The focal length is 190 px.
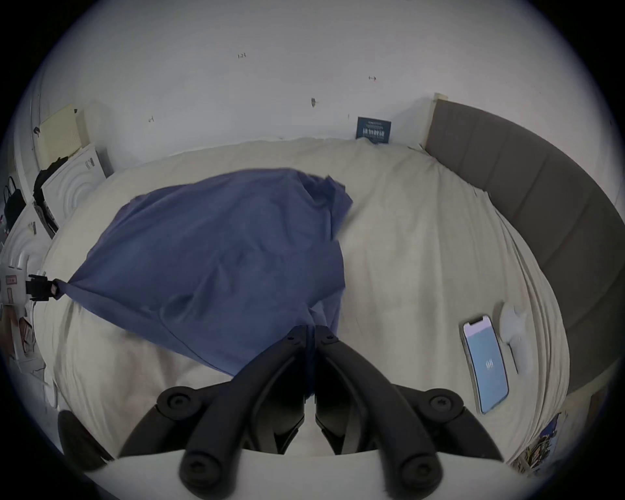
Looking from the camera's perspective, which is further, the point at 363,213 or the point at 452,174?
the point at 452,174

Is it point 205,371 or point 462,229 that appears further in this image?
point 462,229

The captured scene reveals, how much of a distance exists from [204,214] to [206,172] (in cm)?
36.1

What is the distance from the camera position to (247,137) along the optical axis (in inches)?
32.08

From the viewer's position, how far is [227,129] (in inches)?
30.47

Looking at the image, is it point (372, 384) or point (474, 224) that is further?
point (474, 224)

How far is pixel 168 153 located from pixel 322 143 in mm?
958

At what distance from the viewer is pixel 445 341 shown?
17.7cm

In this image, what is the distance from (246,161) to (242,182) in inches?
13.25

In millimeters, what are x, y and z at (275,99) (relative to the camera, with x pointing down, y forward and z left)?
(-729, 687, 178)

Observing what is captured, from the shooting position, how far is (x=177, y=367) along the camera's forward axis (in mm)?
152

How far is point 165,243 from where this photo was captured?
202 mm

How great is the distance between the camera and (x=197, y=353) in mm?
141

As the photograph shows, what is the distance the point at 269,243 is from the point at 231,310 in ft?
0.298

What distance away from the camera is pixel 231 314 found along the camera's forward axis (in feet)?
0.562

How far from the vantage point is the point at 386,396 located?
46 mm

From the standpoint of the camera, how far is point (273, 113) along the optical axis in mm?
738

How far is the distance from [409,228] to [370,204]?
0.308ft

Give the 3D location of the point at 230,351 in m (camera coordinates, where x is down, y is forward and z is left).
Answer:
(0.095, 0.145, 0.077)

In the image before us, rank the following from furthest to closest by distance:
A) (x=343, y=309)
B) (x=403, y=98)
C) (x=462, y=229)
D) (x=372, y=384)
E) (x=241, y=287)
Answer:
(x=403, y=98), (x=462, y=229), (x=343, y=309), (x=241, y=287), (x=372, y=384)

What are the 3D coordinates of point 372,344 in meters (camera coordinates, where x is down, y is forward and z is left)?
(0.108, 0.186, -0.068)

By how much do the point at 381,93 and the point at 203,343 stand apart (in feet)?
3.565

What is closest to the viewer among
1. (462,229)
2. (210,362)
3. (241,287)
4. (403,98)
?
(210,362)
